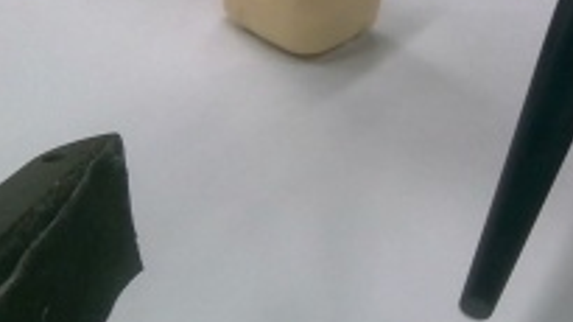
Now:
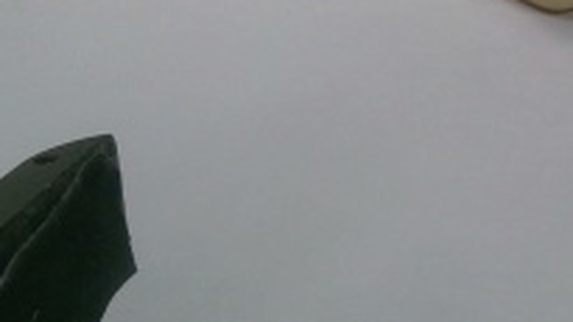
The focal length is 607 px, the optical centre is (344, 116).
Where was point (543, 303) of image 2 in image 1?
out of view
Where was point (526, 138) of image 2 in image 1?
[258, 271]
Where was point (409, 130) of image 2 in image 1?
hidden
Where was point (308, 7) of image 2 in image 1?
out of view
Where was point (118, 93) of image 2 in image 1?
out of view
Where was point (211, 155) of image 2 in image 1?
out of view
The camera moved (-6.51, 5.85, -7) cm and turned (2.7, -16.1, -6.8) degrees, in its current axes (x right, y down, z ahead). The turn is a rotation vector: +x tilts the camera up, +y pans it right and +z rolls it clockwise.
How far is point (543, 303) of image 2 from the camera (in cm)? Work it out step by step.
Same point in image 1: out of view, so can't triangulate
Depth by eye ~ 21.5 cm
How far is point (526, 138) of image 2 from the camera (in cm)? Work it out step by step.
Same point in image 1: (258, 271)
Lens distortion: small
Corrected for the turn = (258, 271) rotated by (-2.7, 16.1, 6.8) degrees = (410, 300)
Parallax in y = 300 - 138 = 162 px
Pixels from centre = 300 - 116 = 184 px
Depth = (focal length * move down - pixels from centre * move ahead) / parallax = (607 * 5.85 - 184 * (-7)) / 162 = (3550.95 - (-1288)) / 162 = 4838.95 / 162 = 29.9 cm
